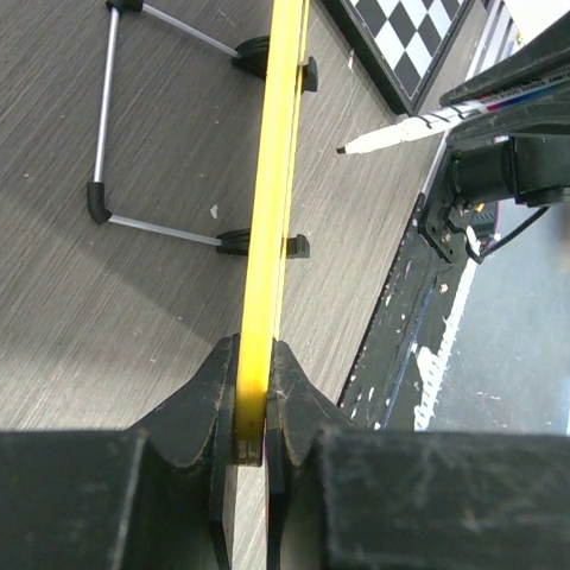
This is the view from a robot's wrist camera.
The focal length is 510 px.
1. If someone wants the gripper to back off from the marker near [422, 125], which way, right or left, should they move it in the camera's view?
Left.
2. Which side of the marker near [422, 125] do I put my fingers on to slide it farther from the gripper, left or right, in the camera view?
Left.
